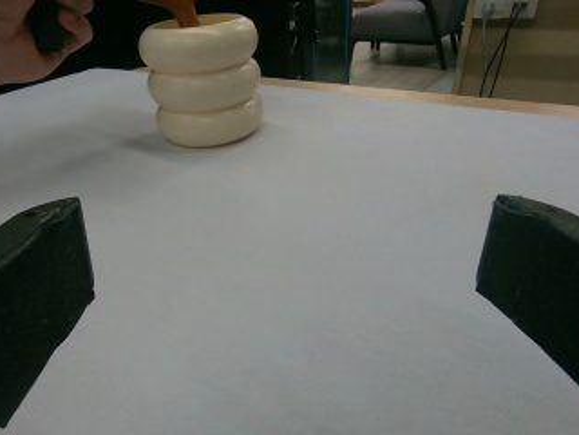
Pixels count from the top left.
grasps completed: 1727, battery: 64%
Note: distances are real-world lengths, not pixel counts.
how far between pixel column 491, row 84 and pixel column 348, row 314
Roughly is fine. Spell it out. One hundred forty-eight centimetres.
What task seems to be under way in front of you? Handling a ringed container
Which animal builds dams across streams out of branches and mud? The beaver
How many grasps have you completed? 1727 grasps
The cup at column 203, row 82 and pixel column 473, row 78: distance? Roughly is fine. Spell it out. One hundred thirty-eight centimetres.
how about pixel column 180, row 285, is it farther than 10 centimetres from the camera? Yes.
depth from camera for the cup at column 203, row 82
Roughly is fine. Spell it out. Thirty-two centimetres.
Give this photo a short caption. Cream ringed container on a white table
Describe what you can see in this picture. A cream container made of three stacked rounded rings stands on a white surface, with a hand at the upper left, two dark gripper fingers at the sides and a grey chair in the background.
